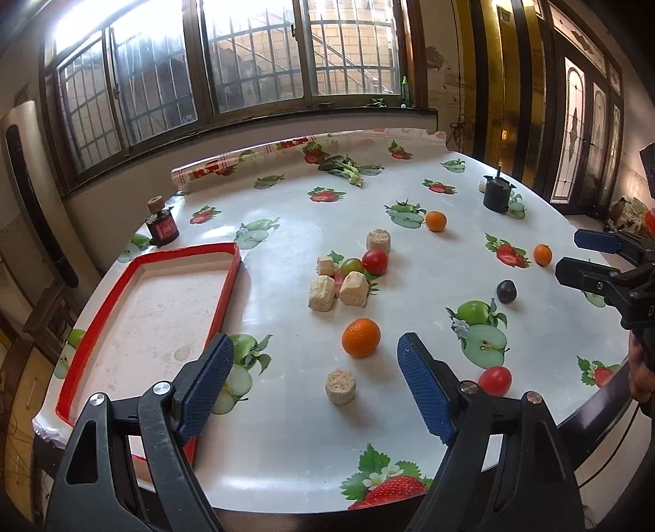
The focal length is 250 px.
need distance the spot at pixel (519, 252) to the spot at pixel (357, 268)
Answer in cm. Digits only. 28.2
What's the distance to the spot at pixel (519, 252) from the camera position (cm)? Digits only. 30.8
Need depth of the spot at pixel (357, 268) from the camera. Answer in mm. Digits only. 296
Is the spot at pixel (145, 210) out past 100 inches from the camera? No.
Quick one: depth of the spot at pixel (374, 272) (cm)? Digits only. 30.2
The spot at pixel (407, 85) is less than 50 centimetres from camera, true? No.
